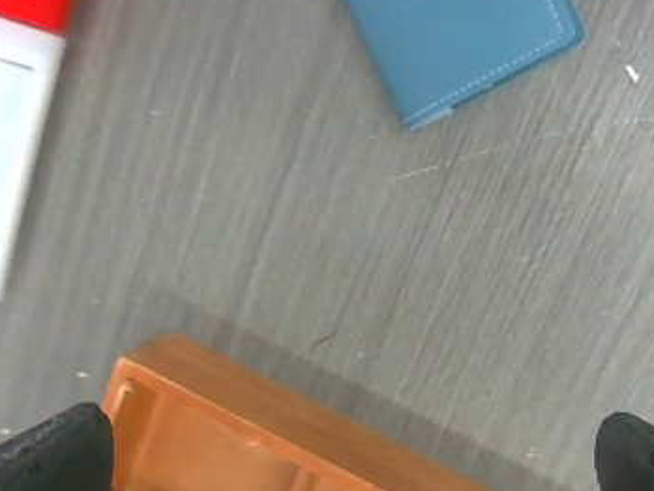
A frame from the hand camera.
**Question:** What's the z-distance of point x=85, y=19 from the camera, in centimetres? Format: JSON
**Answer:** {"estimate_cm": 36.6}

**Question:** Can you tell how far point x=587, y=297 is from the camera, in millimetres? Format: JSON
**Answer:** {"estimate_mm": 321}

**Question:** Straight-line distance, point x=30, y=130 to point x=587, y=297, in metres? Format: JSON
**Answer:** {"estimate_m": 0.239}

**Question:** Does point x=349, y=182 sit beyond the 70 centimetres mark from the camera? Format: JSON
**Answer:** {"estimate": false}

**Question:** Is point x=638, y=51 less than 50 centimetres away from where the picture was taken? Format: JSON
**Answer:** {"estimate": true}

